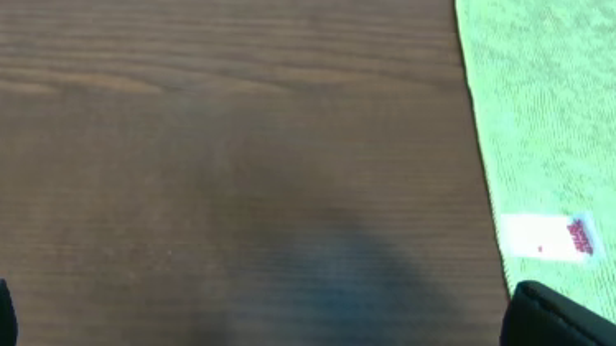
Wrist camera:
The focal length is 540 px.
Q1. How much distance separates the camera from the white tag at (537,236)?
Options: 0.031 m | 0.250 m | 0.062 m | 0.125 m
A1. 0.250 m

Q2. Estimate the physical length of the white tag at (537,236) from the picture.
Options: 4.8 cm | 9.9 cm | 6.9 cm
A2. 4.8 cm

